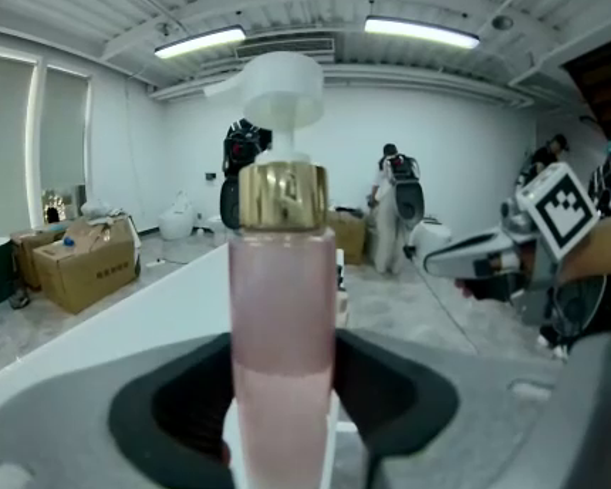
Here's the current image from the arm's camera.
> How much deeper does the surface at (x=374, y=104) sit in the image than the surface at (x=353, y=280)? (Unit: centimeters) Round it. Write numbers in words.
forty-three centimetres
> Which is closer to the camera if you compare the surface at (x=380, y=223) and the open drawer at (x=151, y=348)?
not in frame
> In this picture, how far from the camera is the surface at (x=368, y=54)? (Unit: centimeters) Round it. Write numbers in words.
two hundred twenty-six centimetres
